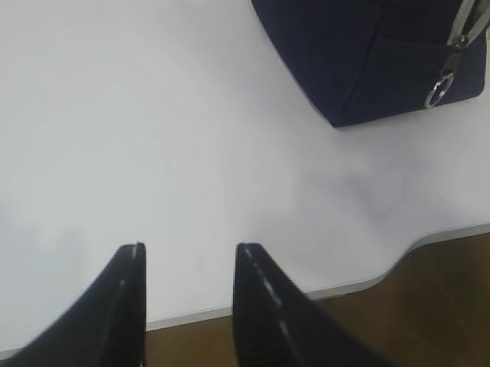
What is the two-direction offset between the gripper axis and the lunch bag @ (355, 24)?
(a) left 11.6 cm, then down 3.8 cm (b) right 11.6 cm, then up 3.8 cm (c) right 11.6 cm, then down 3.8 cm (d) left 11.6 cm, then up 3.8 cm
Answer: (b) right 11.6 cm, then up 3.8 cm
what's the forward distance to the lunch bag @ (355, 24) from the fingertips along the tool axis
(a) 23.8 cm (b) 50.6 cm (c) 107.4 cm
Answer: (a) 23.8 cm
